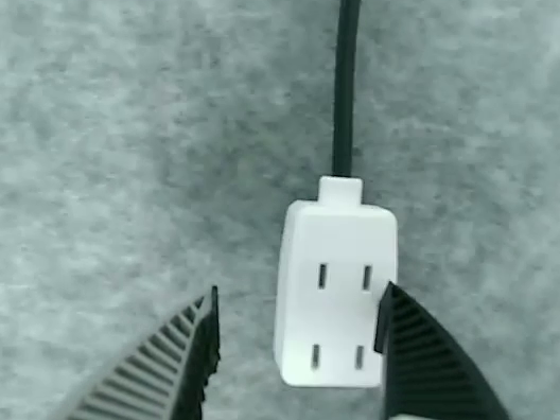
The point at (407,344) is how far from the camera? Use a full sentence. Looking through the camera, the point at (407,344) is about 10.2 cm away.
The point at (410,400) or the empty outlet block at (335,275): which one is nearer the camera? Use a full sentence. Between the point at (410,400) and the empty outlet block at (335,275), the one more in the foreground is the point at (410,400).
How far is the point at (83,280) from where the picture was taken? Use a full sentence. The point at (83,280) is at a depth of 14.4 cm.
If I'm looking through this camera, how far away is the point at (114,235)? Use a full sentence. The distance between the lens and the point at (114,235) is 14.3 cm.
Checking: how far is the empty outlet block at (335,275) from the point at (453,70)? Use a full sentence. The empty outlet block at (335,275) and the point at (453,70) are 6.9 cm apart.
